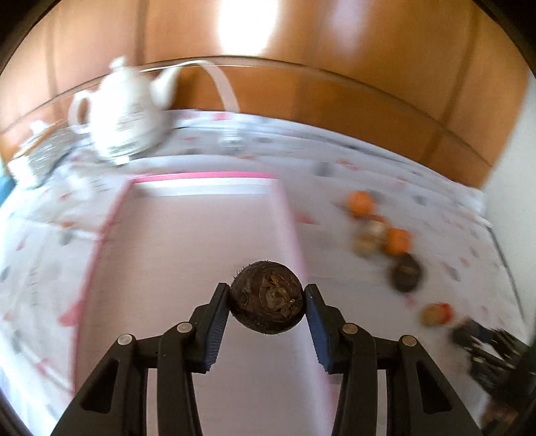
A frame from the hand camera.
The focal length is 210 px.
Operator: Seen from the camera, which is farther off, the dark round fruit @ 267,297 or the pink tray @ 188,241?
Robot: The pink tray
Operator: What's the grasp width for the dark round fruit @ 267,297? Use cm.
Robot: 4.0 cm
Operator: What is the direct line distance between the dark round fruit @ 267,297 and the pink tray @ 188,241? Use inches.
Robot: 5.0 in
